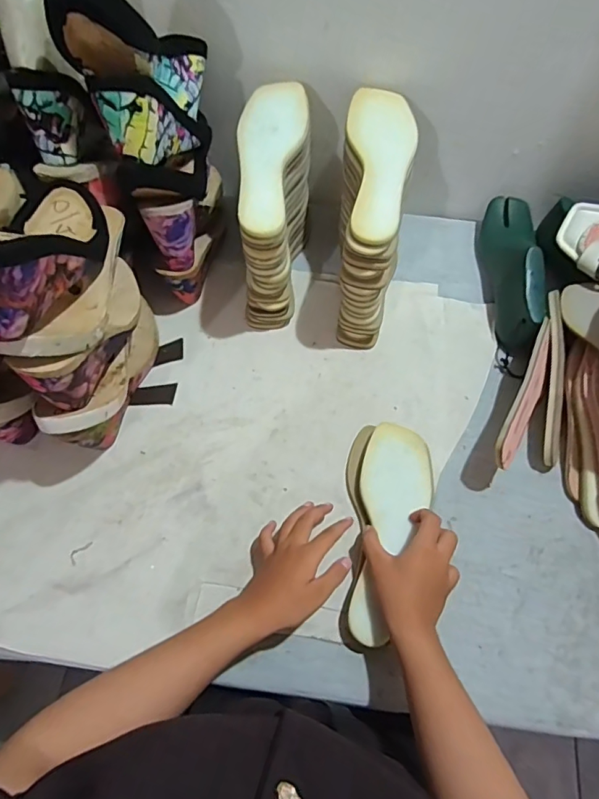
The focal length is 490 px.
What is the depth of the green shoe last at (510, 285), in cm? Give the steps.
Edges: (493, 198), (528, 349)
Actual size ~ 22.0 cm
Size in the image = sqrt((528 - 493)**2 + (349 - 198)**2) = 155 px
Depth = focal length * actual size / size in the image = 490 * 22.0 / 155 = 69.5 cm
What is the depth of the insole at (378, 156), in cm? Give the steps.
Edges: (377, 88), (377, 246)
Actual size ~ 18.4 cm
Size in the image = 246 - 88 = 158 px
Depth = focal length * actual size / size in the image = 490 * 18.4 / 158 = 57.1 cm
